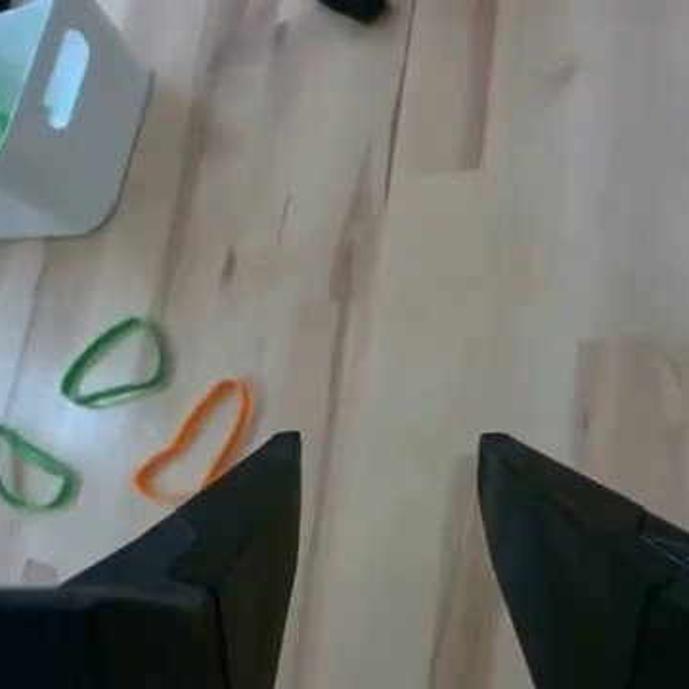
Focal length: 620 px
Based on the hand-eye camera, up or down to aim at the white basket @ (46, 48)?
Up.
which way to nudge the arm for the white basket, left or right
Left.
depth of the white basket
In inches, please. No need to be exact.
About 13 inches.
